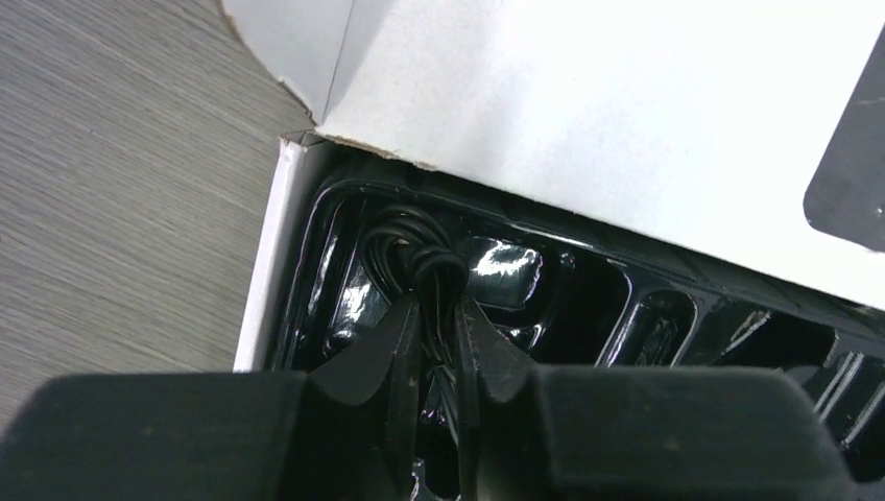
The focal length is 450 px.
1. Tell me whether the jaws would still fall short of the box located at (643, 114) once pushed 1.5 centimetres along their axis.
yes
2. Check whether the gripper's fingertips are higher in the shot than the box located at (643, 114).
no
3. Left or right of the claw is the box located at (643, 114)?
right
